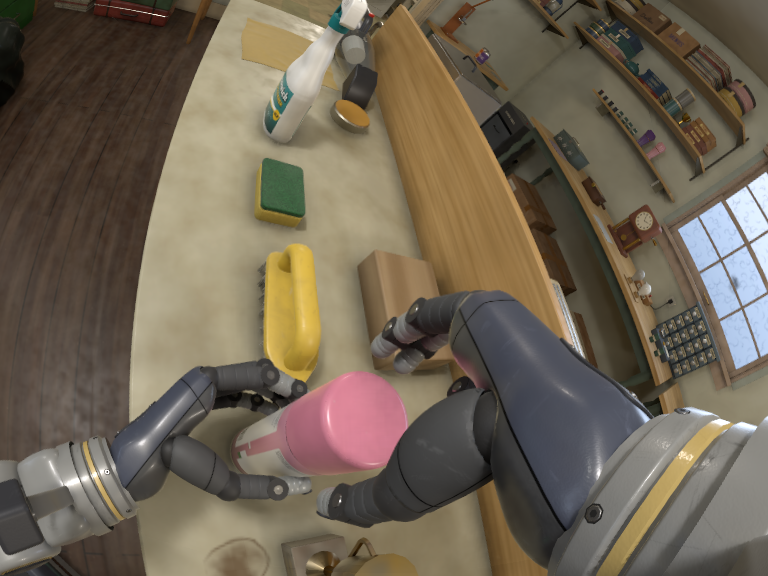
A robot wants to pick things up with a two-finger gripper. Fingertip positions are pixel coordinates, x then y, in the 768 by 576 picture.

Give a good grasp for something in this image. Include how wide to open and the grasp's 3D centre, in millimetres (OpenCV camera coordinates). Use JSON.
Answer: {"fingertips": [[246, 200], [304, 223]], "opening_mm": 89, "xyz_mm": [-149, -105, 479]}

